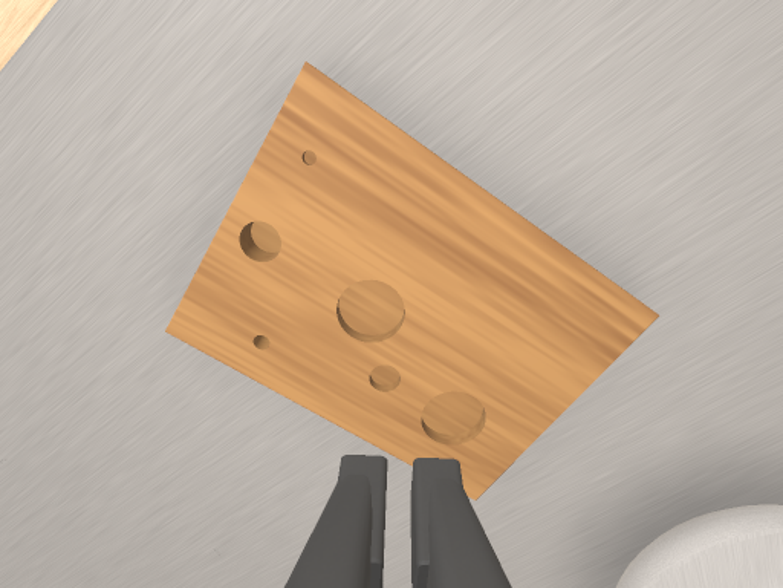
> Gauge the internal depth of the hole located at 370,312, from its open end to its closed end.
0.007m
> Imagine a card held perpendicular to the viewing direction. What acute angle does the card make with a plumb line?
69°
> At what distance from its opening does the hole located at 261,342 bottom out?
0.011m
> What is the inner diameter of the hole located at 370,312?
0.029m
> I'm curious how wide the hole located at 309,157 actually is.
0.005m
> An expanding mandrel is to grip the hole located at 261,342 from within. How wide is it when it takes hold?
0.007m
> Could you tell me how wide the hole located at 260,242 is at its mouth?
0.017m
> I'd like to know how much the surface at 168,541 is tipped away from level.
0°
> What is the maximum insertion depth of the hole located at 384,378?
0.005m
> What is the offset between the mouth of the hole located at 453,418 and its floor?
0.008m
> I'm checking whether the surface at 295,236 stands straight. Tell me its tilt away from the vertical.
90°
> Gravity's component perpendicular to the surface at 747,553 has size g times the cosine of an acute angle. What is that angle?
0°
